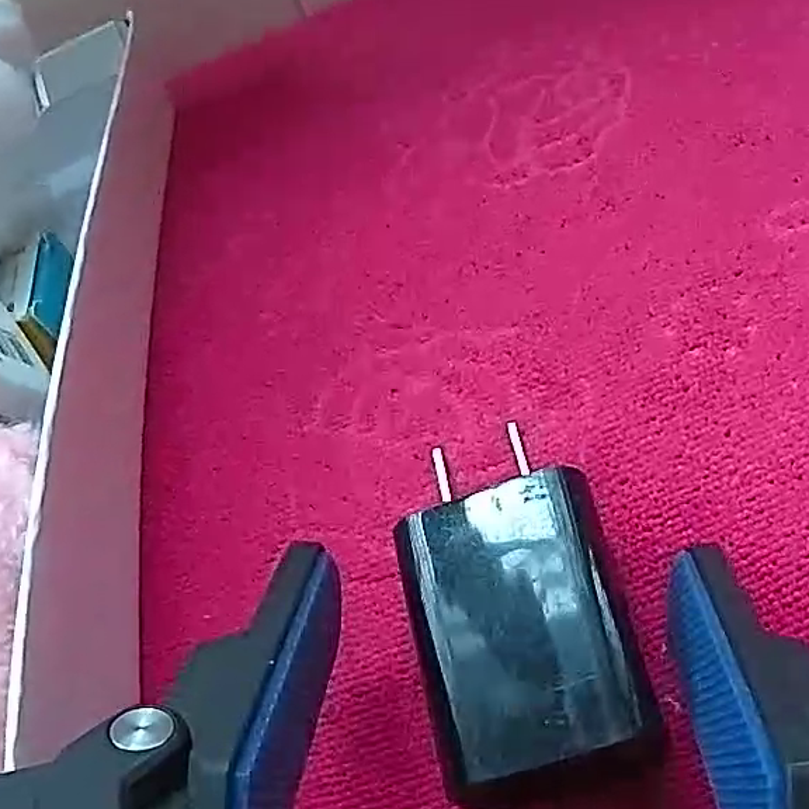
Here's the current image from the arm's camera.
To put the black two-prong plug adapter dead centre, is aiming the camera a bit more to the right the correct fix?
yes
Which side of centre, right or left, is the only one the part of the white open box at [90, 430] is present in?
left
